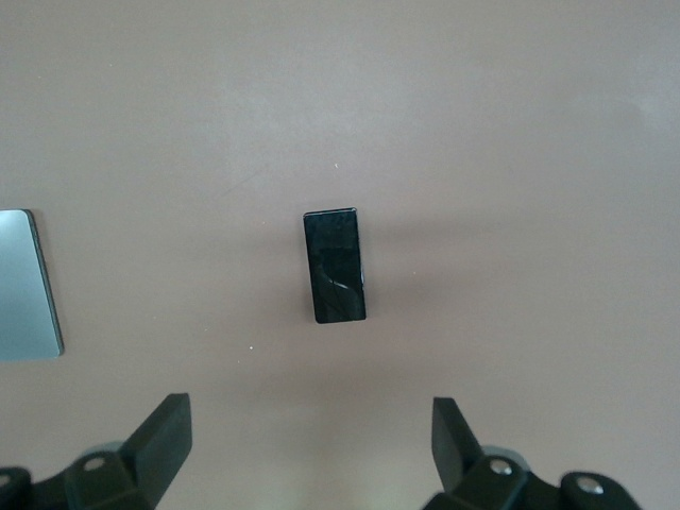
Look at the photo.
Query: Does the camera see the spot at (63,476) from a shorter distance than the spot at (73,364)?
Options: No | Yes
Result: Yes
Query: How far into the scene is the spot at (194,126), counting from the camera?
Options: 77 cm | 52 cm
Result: 52 cm
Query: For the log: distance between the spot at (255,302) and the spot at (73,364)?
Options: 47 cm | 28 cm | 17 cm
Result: 28 cm
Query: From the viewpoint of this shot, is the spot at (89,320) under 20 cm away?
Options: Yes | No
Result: No
